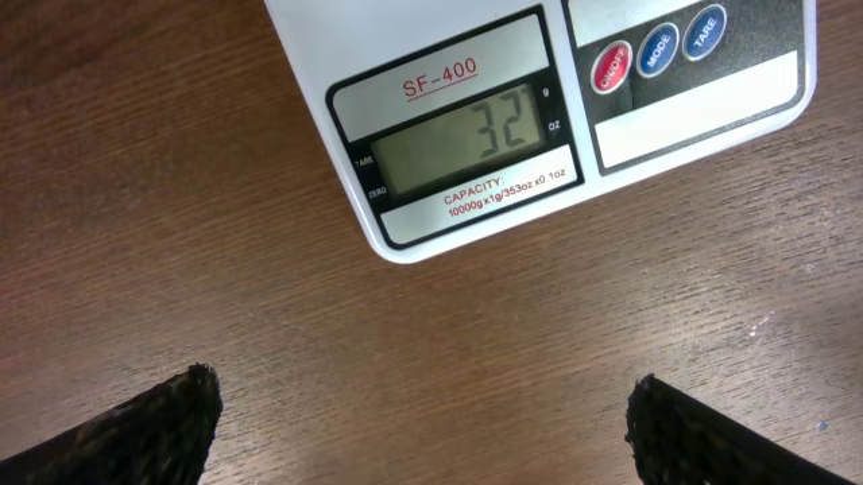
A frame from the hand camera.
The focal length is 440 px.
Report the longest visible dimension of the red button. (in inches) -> 0.6 inches.
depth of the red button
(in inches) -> 5.3 inches.
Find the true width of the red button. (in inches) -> 0.4 inches.
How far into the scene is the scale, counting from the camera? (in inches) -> 5.3 inches.
